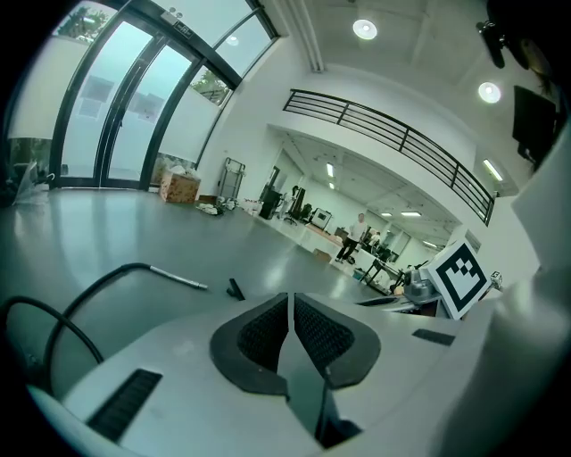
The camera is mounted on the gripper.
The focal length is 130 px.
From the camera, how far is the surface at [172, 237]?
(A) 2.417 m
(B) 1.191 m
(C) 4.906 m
(B)
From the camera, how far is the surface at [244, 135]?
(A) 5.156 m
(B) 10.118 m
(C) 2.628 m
(C)
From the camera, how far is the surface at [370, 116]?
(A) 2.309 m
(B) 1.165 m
(A)
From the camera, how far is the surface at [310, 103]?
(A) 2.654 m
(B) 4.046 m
(A)
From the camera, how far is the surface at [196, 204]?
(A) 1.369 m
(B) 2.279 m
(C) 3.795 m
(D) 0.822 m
(B)
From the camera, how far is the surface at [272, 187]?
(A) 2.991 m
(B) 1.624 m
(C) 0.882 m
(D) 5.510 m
(D)
